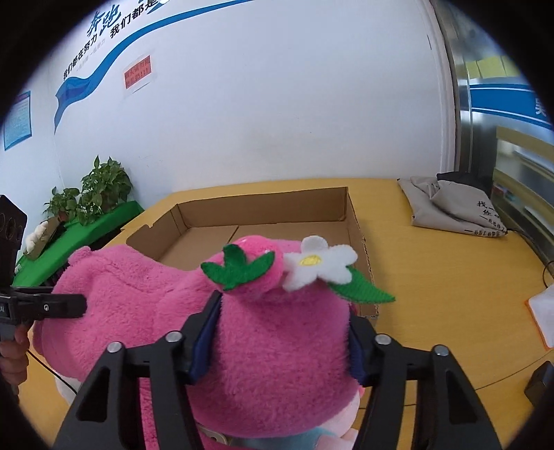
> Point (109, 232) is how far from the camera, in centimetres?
about 97.2 centimetres
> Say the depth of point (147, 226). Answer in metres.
about 0.424 metres
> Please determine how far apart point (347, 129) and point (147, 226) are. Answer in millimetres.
about 742 millimetres
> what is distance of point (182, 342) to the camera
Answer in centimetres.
about 7.2 centimetres
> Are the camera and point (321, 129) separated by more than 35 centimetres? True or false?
true
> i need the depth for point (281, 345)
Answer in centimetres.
about 7.6 centimetres
